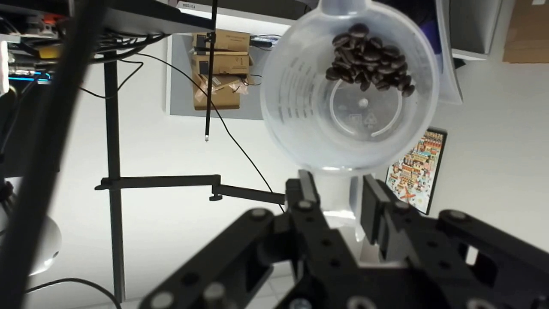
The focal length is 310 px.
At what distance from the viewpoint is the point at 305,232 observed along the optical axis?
10.4cm

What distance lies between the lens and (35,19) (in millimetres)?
414

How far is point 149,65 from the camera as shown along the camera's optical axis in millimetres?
2154

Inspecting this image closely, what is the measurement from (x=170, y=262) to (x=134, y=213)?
57.3cm

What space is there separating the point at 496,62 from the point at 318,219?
2.750 meters

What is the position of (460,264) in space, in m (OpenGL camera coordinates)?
(0.052, -0.031, -0.087)

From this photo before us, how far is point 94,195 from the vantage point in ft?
7.533

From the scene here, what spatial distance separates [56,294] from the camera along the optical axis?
2452 mm

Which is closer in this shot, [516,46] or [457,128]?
[516,46]

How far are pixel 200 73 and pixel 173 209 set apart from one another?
114.0 cm

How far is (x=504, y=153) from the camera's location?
2.253m

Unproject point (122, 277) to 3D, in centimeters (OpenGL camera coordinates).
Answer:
(-43.2, -35.0, -89.6)

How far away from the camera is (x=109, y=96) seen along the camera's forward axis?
80.8cm

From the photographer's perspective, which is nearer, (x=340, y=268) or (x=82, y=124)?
(x=340, y=268)

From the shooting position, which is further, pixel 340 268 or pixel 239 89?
pixel 239 89

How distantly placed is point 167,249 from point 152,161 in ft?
2.696

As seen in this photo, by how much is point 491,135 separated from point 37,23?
8.874 feet

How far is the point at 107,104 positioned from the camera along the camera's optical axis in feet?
2.673

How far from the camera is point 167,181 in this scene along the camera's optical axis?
0.838 m

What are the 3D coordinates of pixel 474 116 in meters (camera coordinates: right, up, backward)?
(1.544, 0.296, -2.434)

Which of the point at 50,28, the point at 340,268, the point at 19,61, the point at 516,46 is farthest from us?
the point at 516,46

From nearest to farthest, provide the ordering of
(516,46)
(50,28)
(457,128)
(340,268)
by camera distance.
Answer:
(340,268) → (50,28) → (516,46) → (457,128)
